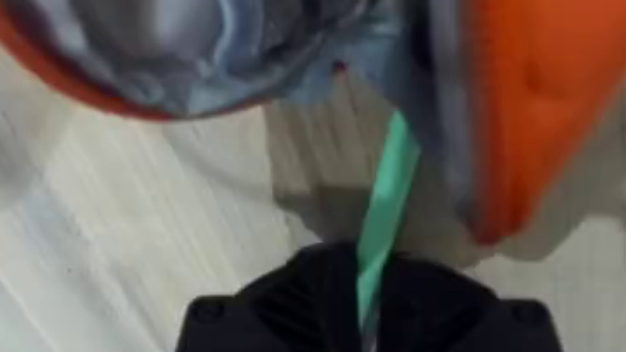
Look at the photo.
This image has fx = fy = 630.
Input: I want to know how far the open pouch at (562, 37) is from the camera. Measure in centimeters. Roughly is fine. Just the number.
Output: 7
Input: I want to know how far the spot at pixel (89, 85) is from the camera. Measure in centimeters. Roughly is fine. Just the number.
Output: 10
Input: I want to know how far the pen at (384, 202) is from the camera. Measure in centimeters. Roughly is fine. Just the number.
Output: 19
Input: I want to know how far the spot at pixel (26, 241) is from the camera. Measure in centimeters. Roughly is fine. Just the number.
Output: 25
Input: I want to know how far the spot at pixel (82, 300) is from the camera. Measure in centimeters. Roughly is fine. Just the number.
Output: 26
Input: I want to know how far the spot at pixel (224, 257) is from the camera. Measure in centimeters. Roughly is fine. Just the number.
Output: 22
